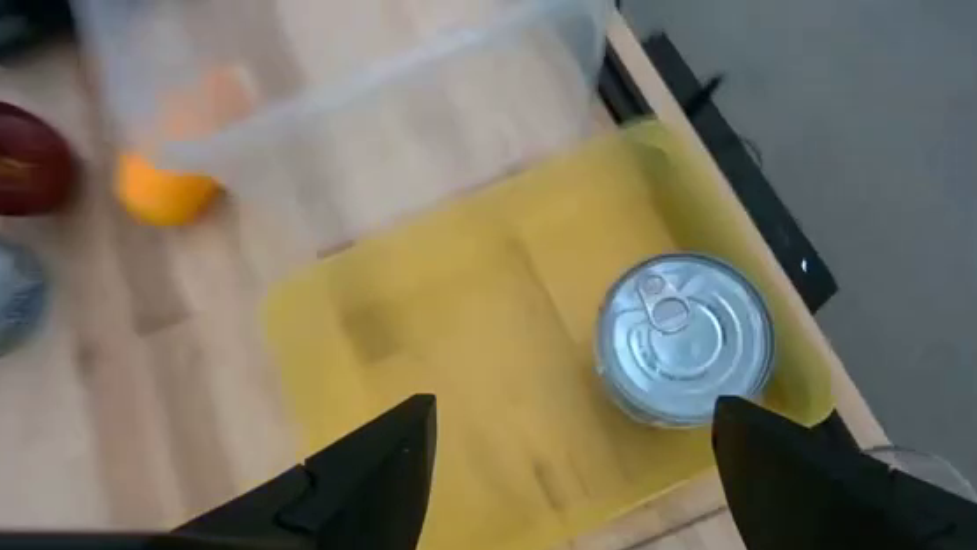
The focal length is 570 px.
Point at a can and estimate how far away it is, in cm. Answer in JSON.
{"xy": [683, 341], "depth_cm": 28.5}
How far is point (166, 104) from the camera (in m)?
0.436
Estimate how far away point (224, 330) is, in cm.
38.0
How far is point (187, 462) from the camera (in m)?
0.357
